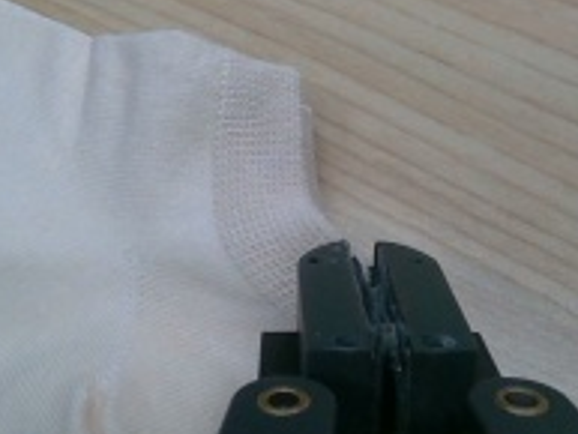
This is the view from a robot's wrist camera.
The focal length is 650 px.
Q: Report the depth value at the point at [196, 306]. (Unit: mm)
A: 99 millimeters
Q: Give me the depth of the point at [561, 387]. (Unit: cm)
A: 10.5 centimeters
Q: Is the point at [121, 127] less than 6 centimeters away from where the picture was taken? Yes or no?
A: No
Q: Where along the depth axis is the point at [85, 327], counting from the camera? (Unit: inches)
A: 4.0 inches
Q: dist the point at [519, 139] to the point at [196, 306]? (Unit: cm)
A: 7.5 centimeters
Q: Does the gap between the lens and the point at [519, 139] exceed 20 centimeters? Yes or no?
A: No
